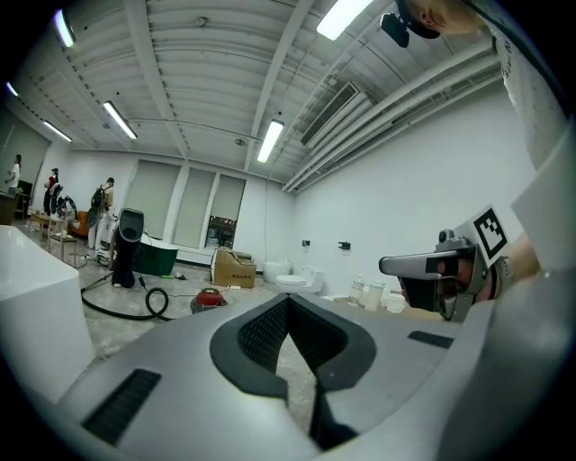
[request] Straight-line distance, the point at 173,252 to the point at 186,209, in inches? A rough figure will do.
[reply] 67
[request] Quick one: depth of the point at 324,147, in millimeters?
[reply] 2101
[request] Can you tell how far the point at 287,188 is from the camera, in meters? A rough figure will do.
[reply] 4.01
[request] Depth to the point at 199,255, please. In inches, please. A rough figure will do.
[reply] 127
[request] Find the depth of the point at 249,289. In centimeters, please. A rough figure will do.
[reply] 246
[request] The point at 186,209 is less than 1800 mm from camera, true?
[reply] No.
